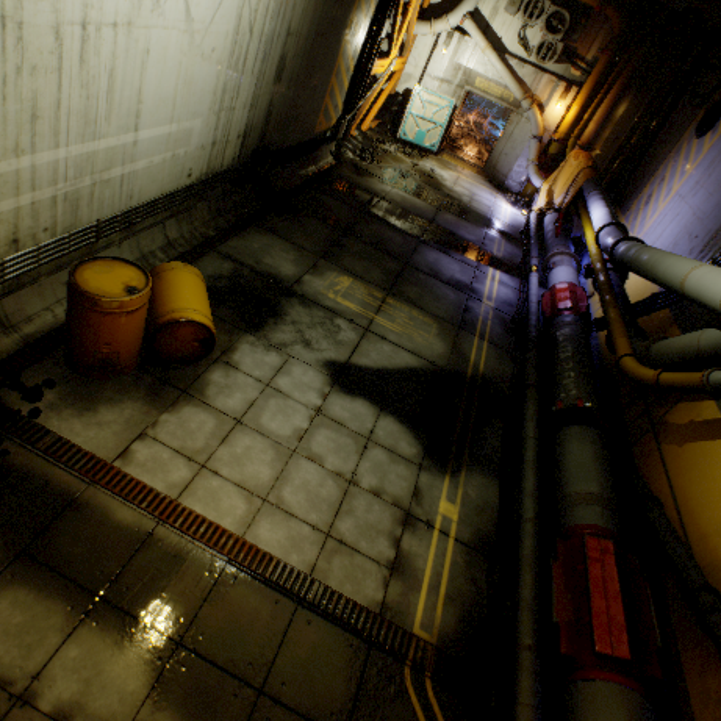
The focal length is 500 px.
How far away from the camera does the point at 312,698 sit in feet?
14.3

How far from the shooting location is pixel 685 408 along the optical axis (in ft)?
23.2

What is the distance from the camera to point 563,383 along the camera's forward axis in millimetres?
8237

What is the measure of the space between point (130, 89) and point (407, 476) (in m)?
5.72

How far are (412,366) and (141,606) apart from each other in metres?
4.98

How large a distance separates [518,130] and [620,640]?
1744 centimetres

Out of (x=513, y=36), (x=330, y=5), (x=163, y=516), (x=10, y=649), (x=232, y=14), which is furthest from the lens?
(x=513, y=36)

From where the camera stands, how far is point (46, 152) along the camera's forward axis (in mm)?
4989

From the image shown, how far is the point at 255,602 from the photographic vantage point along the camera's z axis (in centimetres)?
470

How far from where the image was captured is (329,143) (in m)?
13.8

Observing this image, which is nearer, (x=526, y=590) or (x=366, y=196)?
(x=526, y=590)

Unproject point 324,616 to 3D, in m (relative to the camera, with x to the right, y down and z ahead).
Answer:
(-0.33, 2.30, 4.85)

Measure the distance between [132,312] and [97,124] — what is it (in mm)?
2230

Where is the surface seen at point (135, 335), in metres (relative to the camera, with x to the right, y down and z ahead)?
(-2.52, -0.31, 5.60)

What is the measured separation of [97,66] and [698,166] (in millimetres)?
11105

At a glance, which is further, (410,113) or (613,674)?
(410,113)

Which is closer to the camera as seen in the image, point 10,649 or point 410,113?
point 10,649

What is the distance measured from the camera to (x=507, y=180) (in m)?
18.5

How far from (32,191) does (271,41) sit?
16.4 ft

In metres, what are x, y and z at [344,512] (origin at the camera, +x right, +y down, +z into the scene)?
(-0.17, 1.63, 5.71)

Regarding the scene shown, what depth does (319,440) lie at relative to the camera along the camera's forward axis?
6316mm

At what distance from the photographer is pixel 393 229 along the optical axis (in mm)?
11940

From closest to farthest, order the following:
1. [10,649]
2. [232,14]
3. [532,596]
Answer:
[10,649]
[532,596]
[232,14]
